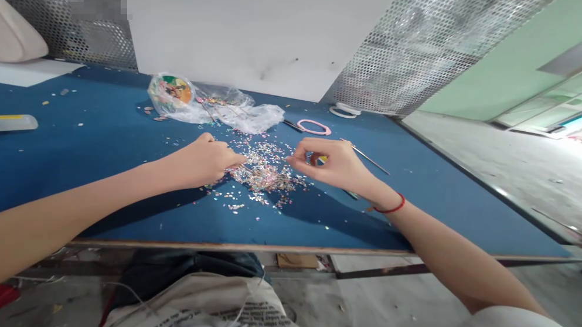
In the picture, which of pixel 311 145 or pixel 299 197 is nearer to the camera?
pixel 311 145

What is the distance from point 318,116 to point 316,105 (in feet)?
0.342

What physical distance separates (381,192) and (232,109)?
1.249 ft

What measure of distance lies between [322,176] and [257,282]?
0.331m

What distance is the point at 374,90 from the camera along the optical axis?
2.423 feet

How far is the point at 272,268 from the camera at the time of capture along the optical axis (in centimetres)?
100.1

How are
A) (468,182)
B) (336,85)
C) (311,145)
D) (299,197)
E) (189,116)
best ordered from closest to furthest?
(311,145) → (299,197) → (189,116) → (468,182) → (336,85)

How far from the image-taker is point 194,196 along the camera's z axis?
235 mm

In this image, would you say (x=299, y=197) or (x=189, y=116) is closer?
(x=299, y=197)

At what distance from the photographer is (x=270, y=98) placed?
0.604 m

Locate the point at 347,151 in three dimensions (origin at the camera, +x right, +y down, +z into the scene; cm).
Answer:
(6.9, -2.3, 27.1)

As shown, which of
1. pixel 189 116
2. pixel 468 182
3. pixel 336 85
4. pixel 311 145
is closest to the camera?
pixel 311 145

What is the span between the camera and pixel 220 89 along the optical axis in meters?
0.503

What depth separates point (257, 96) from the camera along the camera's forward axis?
59.6 cm

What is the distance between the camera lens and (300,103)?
2.139ft

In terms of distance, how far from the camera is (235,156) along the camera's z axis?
0.819 ft

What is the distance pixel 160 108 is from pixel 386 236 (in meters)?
0.486

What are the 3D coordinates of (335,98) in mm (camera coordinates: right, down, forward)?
(155, -320, 736)

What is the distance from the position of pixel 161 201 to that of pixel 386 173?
449 mm

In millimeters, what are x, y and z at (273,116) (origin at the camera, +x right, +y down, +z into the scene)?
(-39, -142, 418)

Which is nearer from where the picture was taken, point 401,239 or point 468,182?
point 401,239

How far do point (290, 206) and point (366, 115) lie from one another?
1.999 ft

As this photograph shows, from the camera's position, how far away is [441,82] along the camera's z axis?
2.578 ft
